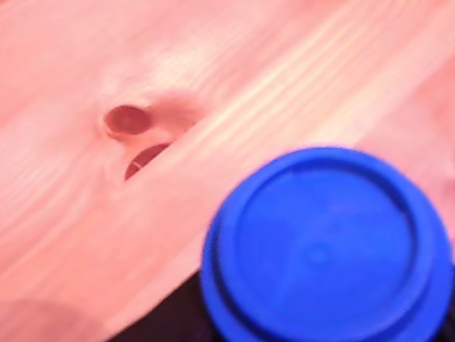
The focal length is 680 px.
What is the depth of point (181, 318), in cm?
9.6
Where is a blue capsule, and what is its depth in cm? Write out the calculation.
Position in the image: (327, 271)
Edge pixels: (202, 268), (452, 268)
Apparent size = 452 - 202 = 250 px
Physical size ~ 3.2 cm
Depth = focal length * physical size / apparent size = 680 * 3.2 / 250 = 8.7 cm
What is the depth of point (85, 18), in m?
0.263
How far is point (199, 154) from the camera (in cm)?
23.8
